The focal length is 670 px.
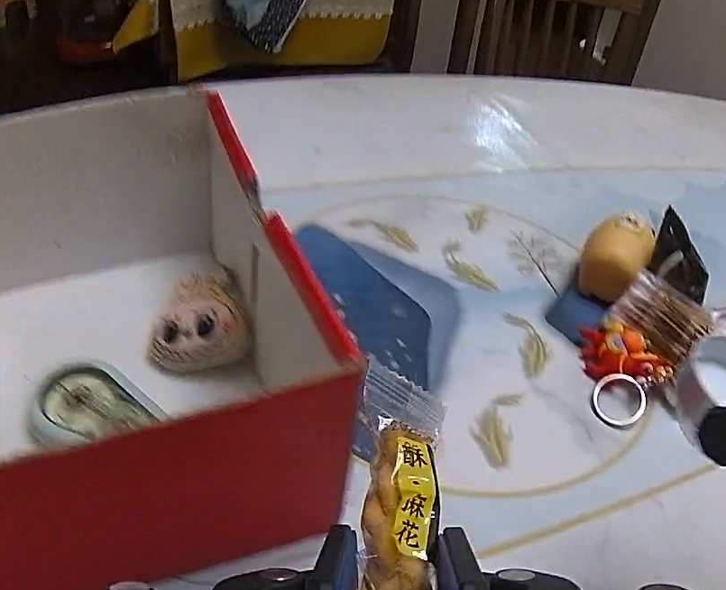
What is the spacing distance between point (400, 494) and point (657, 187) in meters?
0.513

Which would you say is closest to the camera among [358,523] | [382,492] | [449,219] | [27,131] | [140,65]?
[382,492]

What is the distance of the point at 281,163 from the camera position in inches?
19.81

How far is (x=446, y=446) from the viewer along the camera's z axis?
325 mm

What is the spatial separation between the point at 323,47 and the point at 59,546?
1.983 metres

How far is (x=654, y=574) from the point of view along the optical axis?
0.280 m

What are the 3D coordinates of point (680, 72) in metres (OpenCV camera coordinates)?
(0.638, -0.475, 1.228)

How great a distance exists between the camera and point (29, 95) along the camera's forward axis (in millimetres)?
2137

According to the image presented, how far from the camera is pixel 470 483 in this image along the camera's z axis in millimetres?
310

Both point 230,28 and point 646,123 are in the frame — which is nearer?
point 646,123

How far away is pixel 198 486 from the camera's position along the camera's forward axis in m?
0.215

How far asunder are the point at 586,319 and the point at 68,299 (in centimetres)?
31.6

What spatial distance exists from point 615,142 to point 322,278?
37.5 centimetres

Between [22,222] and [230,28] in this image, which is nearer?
[22,222]

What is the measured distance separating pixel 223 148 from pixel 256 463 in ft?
0.561

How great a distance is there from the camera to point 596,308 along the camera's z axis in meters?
0.423

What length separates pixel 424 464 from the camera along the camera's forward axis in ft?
0.526

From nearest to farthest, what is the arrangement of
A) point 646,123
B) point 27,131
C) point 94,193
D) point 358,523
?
point 358,523 < point 27,131 < point 94,193 < point 646,123

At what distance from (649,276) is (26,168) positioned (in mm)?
359

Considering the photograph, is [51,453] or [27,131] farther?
[27,131]

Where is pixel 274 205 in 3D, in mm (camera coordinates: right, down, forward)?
(-61, -63, 463)

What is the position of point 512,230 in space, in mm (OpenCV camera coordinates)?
(106, -47, 475)

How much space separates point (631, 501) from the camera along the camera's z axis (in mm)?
312
